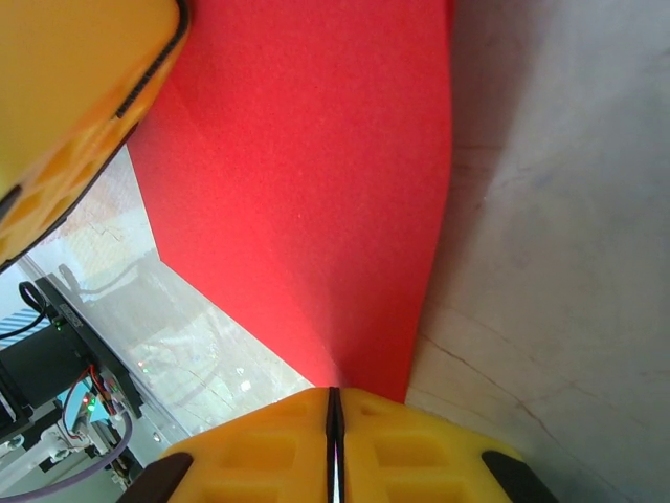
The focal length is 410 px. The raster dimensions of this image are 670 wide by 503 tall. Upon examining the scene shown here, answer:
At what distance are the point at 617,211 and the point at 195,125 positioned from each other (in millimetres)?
72

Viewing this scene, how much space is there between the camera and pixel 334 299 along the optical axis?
0.250 ft

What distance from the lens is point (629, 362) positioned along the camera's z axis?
0.04m

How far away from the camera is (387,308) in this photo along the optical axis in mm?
67

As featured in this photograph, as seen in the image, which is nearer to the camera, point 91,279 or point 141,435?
point 91,279

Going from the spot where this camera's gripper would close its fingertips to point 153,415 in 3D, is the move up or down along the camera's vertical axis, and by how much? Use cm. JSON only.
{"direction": "down", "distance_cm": 10.4}

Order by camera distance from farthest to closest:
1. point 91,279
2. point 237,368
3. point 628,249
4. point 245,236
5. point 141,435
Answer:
point 141,435 → point 91,279 → point 237,368 → point 245,236 → point 628,249

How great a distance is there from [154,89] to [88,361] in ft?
1.26

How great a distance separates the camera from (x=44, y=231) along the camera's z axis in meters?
0.08

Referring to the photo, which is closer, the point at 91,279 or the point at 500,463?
the point at 500,463

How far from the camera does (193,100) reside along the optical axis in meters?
0.08

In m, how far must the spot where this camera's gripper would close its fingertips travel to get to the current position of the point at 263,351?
0.03

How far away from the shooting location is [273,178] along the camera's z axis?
7.2 centimetres

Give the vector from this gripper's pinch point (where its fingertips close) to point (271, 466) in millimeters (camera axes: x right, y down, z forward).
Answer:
(-11, 0, -25)

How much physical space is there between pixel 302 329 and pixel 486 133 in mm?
60

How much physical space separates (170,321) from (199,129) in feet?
0.36

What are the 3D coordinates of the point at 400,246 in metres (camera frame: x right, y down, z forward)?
(0.010, -0.001, 0.059)

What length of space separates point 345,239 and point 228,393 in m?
0.12

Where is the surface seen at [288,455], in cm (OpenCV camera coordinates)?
(-0.7, 3.4, 6.8)

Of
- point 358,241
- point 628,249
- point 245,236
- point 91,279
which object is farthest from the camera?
point 91,279

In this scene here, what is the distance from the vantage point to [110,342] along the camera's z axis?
328 mm

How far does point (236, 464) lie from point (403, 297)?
38mm

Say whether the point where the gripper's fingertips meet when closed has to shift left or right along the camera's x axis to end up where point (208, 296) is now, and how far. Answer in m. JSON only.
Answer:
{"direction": "left", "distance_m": 0.037}

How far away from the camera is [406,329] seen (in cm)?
6.7

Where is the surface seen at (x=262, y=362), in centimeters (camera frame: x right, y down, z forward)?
(-2.0, 3.2, 12.0)

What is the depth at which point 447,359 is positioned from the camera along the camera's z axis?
0.212ft

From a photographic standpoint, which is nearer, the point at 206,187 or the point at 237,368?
the point at 206,187
